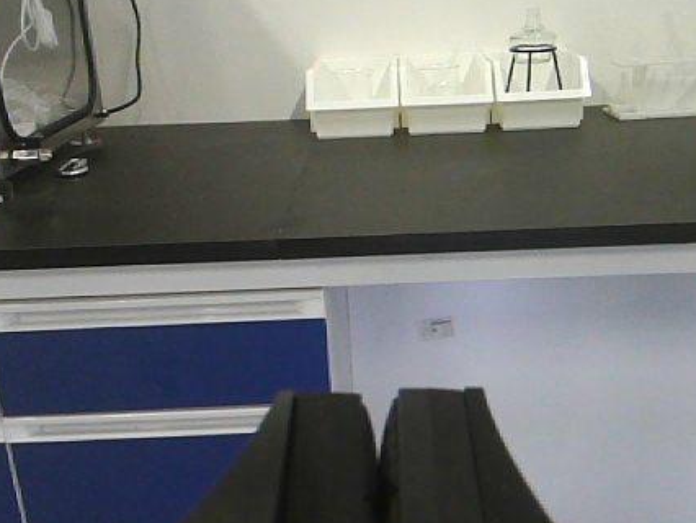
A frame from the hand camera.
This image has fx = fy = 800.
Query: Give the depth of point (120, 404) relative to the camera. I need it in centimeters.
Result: 95.9
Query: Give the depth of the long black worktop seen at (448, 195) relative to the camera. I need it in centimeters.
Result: 96.7
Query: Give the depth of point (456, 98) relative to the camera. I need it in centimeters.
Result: 129.0
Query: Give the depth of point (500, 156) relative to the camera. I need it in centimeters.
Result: 114.1
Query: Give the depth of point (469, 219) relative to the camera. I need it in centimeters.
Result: 87.8
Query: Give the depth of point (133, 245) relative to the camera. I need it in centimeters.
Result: 87.2
